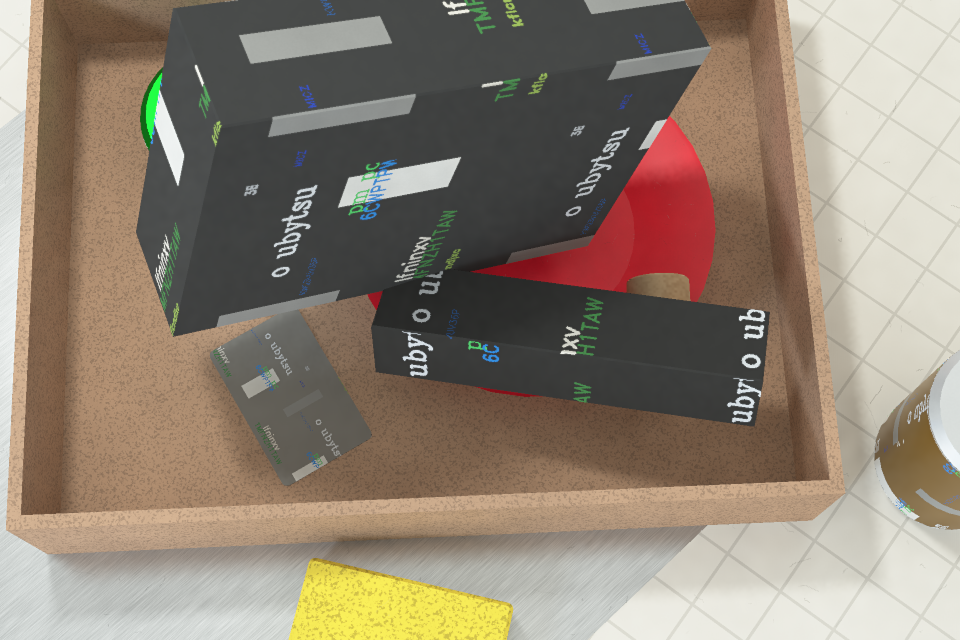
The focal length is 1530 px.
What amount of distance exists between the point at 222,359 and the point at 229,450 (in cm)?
5.0

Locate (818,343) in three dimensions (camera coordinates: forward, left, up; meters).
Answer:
(0.755, -0.167, -0.012)

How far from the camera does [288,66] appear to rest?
23.79 inches

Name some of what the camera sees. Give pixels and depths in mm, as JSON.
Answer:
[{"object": "box", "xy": [575, 344], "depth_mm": 735}]

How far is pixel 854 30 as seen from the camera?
89.1cm

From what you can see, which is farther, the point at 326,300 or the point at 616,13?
the point at 326,300

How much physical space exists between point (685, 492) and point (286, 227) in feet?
0.753

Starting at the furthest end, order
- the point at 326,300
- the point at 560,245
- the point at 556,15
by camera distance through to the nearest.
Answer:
the point at 560,245, the point at 326,300, the point at 556,15

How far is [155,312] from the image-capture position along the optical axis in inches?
32.83

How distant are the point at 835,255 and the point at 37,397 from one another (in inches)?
17.06

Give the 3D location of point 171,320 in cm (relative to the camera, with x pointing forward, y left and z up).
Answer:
(71.3, 14.4, 0.0)

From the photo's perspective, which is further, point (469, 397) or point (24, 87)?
point (24, 87)

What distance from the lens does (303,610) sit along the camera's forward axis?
76.3 centimetres

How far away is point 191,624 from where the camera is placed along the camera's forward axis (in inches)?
30.97

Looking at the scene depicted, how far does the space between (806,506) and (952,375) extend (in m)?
0.101

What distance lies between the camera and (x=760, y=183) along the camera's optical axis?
85.8cm

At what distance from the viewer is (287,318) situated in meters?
0.832

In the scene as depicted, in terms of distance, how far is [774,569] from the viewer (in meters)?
0.797
